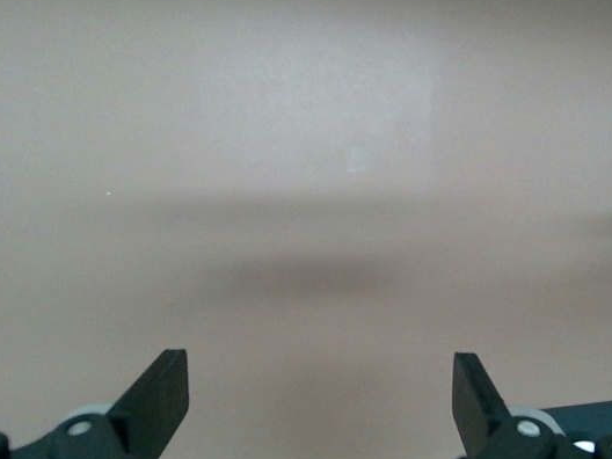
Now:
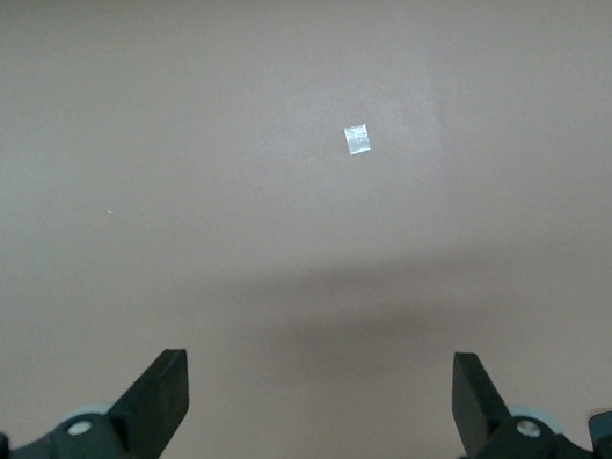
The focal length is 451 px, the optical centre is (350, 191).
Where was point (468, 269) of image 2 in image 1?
[433, 287]
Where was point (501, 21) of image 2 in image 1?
[497, 73]
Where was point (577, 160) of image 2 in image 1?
[540, 205]
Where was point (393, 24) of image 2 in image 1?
[402, 59]
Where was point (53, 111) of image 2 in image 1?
[58, 89]
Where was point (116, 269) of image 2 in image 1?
[109, 251]
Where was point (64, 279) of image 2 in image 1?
[55, 254]
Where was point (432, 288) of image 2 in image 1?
[400, 299]
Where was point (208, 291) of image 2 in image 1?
[197, 280]
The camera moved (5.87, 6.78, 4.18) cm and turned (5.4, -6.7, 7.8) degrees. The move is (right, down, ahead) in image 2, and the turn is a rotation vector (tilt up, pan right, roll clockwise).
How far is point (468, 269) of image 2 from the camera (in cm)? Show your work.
In image 1: (433, 287)
Lens distortion: small
With the camera's turn undone = (433, 287) rotated by (-5.4, 6.7, -7.8) degrees = (508, 319)
Shift in y = 319 - 269 = 50 px
Pixels from centre = 319 - 191 = 128 px
Depth = (focal length * move down - pixels from centre * move ahead) / shift = (451 * 6.78 - 128 * 4.18) / 50 = (3057.78 - 535.04) / 50 = 2522.74 / 50 = 50.5 cm
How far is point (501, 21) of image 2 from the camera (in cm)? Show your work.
In image 1: (497, 73)
Lens distortion: small
With the camera's turn undone = (497, 73) rotated by (-5.4, 6.7, -7.8) degrees = (538, 91)
Shift in y = 91 - 21 = 70 px
Pixels from centre = 91 - 191 = -100 px
Depth = (focal length * move down - pixels from centre * move ahead) / shift = (451 * 6.78 - (-100) * 4.18) / 70 = (3057.78 - (-418)) / 70 = 3475.78 / 70 = 49.7 cm
